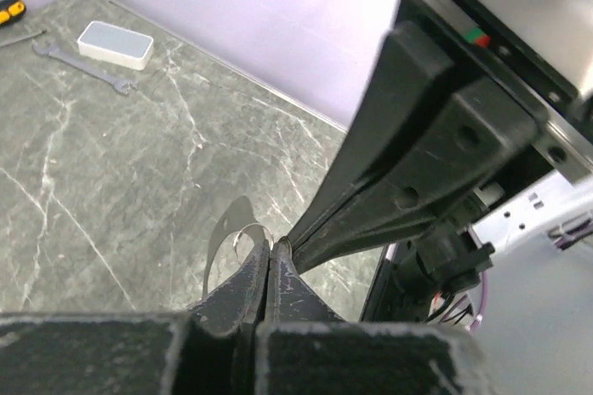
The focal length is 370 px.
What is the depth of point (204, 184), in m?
0.523
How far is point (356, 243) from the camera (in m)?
0.179
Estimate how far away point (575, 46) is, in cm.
9.4
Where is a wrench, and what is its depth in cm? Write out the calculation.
Position in the image: (49, 50)
Opposite edges: (35, 43), (130, 88)
Apparent span = √((130 − 35)² + (88 − 43)²) = 105 px
True span ≈ 16.6 cm
Depth = focal length × true span / apparent span = 370 × 16.6 / 105 = 58.5 cm
